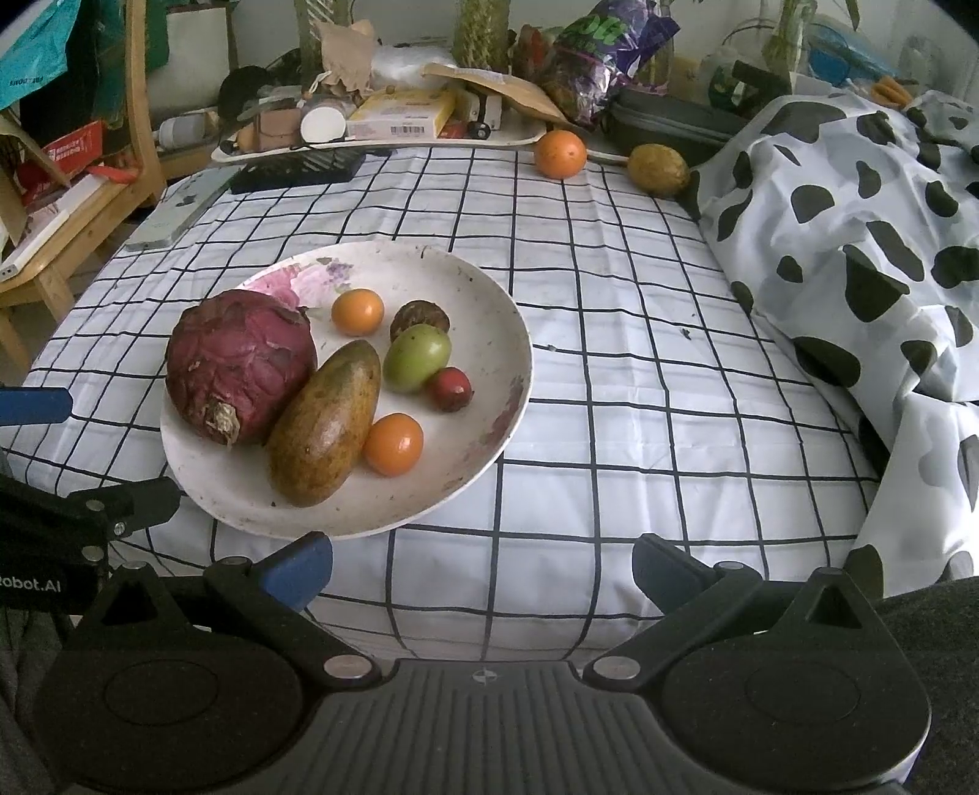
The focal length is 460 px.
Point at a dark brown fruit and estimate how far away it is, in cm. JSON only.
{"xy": [420, 317], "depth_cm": 24.7}
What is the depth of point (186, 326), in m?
0.17
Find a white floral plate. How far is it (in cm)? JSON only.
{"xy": [491, 287], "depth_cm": 25.6}
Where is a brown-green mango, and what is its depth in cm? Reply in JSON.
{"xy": [323, 424], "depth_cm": 17.4}
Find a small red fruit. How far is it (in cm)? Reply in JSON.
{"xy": [450, 389], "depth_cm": 22.4}
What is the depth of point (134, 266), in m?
0.33
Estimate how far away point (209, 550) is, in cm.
19.4
